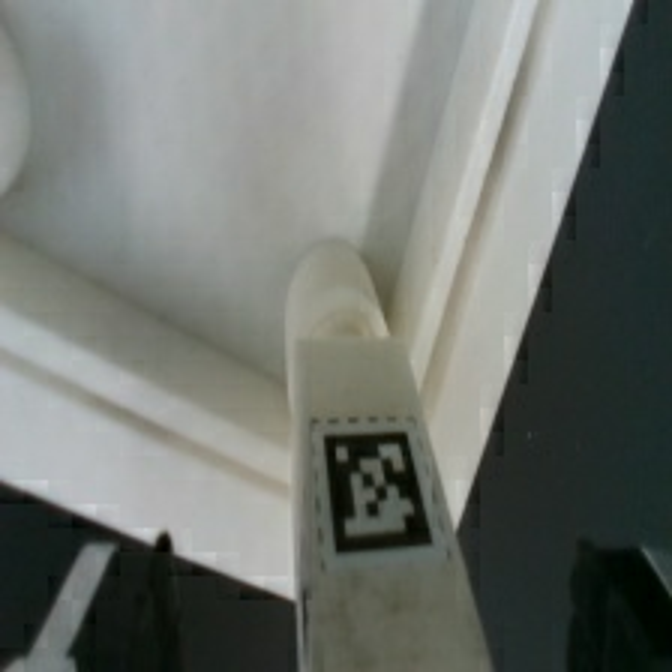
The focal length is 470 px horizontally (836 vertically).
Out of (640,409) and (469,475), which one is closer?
(469,475)

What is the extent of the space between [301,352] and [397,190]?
57 millimetres

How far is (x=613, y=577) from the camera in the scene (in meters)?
0.08

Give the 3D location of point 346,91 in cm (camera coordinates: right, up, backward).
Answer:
(0.2, 4.4, -15.4)

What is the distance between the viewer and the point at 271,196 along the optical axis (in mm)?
158

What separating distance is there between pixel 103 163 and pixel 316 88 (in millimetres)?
67

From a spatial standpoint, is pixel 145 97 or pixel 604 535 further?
pixel 604 535

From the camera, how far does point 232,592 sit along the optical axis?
0.19 m

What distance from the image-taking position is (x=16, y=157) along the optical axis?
0.14m

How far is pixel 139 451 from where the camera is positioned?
0.14 m

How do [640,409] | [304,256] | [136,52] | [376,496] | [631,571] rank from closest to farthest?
[631,571] → [376,496] → [136,52] → [304,256] → [640,409]

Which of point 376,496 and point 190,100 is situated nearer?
point 376,496

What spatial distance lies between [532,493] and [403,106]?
4.44 inches

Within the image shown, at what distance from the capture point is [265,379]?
169 mm

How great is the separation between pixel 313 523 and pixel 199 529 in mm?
67

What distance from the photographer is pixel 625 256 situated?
0.19 m

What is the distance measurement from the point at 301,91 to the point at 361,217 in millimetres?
31

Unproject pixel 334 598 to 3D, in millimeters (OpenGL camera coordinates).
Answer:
(-1, -28, -87)

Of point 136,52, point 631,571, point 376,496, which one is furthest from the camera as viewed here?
point 136,52

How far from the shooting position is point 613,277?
0.19 meters

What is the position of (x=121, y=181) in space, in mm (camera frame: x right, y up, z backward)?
(-69, 26, -149)

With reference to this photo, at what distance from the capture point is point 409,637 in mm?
84

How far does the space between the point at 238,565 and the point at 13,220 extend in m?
0.09
